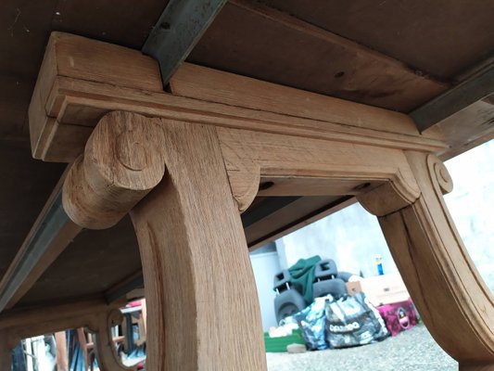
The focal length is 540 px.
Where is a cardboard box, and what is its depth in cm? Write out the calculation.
Position in the image: (385, 289)
Endpoints: (361, 287), (407, 291)
Size in the image = √((407 - 361)² + (291 - 287)²) = 46 px
Physical size ≈ 39.8 cm
Distance = focal length × physical size / size in the image = 540 × 39.8 / 46 = 467.2 cm
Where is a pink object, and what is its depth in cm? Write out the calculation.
Position in the image: (399, 316)
Endpoints: (382, 316), (416, 314)
Size in the image = √((416 - 382)² + (316 - 314)²) = 34 px
Physical size ≈ 27.7 cm
Distance = focal length × physical size / size in the image = 540 × 27.7 / 34 = 439.9 cm
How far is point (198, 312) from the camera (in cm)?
159.9
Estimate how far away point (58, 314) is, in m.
2.91
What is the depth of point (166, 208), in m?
1.64
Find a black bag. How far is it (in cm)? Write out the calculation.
Position in the image: (353, 322)
Endpoints: (326, 316), (386, 329)
Size in the image = √((386 - 326)² + (329 - 316)²) = 61 px
Physical size ≈ 47.4 cm
Distance = focal length × physical size / size in the image = 540 × 47.4 / 61 = 419.6 cm
